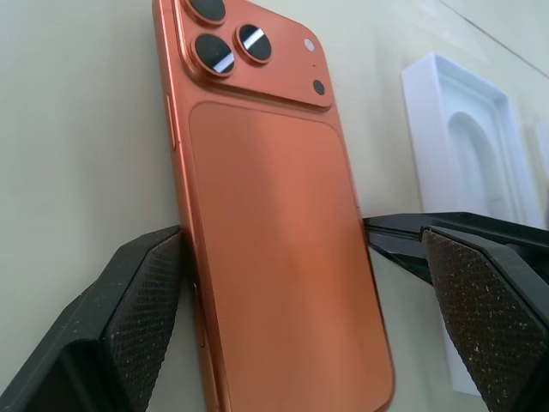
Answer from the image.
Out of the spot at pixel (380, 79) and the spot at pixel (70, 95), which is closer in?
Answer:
the spot at pixel (70, 95)
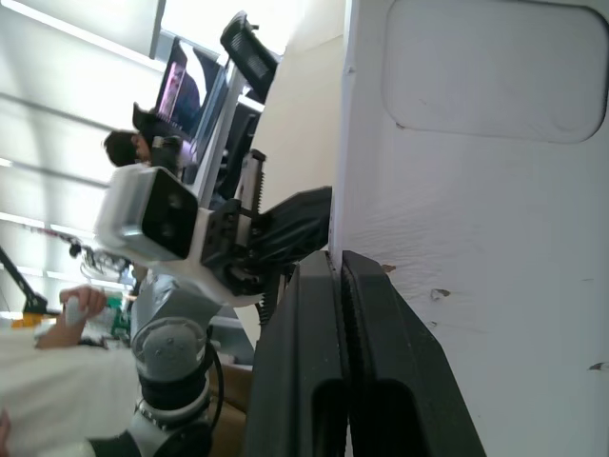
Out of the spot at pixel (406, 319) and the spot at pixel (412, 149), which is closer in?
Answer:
the spot at pixel (406, 319)
